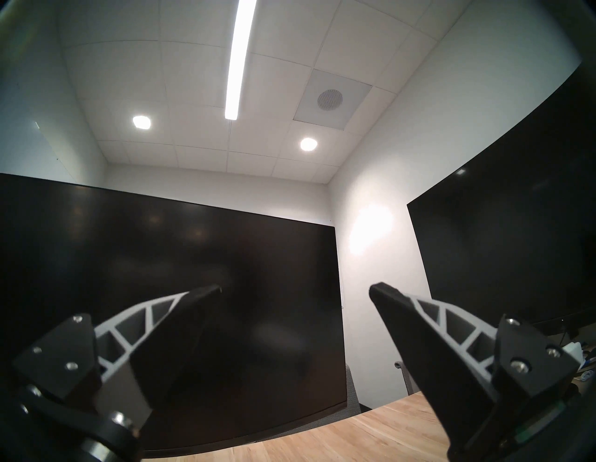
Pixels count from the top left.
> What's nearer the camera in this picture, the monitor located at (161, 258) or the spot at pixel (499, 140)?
the monitor located at (161, 258)
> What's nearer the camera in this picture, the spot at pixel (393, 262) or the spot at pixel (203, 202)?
the spot at pixel (393, 262)
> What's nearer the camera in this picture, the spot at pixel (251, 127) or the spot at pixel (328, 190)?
the spot at pixel (251, 127)
